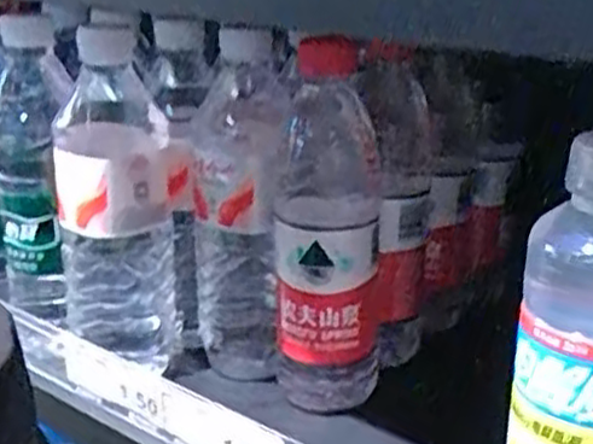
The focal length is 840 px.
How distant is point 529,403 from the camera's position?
34.0 centimetres

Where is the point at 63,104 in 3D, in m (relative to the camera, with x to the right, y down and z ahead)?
(-0.144, -0.073, 0.528)

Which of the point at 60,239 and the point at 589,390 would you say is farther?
the point at 60,239

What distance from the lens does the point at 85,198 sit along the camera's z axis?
1.698 ft

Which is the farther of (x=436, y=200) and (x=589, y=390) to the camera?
(x=436, y=200)

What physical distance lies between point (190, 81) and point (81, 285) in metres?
0.150

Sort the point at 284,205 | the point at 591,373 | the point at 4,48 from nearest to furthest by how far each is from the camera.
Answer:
the point at 591,373 < the point at 284,205 < the point at 4,48

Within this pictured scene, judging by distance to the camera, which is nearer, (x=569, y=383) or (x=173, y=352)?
(x=569, y=383)

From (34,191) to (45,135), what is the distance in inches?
1.56

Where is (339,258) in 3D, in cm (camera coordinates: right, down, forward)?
(2.5, 2.1, 48.0)

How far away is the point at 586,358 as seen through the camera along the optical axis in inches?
12.43

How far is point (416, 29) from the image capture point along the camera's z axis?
0.459 metres

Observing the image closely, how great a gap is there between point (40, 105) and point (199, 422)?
22.4cm

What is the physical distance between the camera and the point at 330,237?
0.478 m

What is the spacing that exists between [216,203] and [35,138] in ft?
0.410

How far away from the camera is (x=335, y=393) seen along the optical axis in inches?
20.90

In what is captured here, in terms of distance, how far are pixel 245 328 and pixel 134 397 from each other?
0.086 metres

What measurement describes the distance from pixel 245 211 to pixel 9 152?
163mm

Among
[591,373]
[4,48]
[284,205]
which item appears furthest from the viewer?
[4,48]

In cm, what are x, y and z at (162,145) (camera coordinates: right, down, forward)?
(-8.5, -4.9, 54.0)

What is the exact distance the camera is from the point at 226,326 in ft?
1.850

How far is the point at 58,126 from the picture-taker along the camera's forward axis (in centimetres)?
52.8

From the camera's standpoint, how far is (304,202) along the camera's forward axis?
1.608 feet
